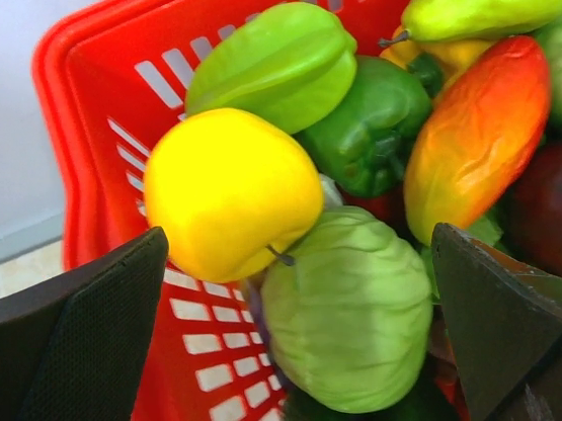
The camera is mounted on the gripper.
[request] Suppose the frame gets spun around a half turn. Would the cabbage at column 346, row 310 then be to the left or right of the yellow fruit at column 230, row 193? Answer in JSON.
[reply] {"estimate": "left"}
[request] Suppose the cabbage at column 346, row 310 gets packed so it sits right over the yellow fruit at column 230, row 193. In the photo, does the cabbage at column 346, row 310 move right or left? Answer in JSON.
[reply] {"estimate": "left"}
